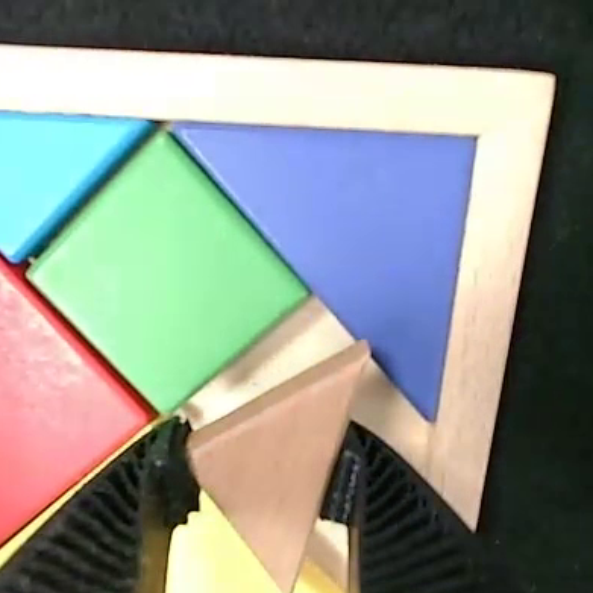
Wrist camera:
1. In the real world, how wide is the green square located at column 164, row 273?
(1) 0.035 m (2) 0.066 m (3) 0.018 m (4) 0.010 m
(1) 0.035 m
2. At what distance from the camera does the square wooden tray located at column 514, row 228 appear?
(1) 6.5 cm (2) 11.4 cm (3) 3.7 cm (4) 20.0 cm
(2) 11.4 cm
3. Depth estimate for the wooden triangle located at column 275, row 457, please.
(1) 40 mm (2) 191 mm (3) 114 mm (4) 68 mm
(3) 114 mm
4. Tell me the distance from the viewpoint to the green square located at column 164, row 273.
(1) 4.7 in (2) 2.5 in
(1) 4.7 in
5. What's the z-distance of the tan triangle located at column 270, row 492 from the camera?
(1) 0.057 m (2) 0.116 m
(2) 0.116 m
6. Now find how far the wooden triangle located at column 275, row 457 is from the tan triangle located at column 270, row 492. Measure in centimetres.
0.7 cm
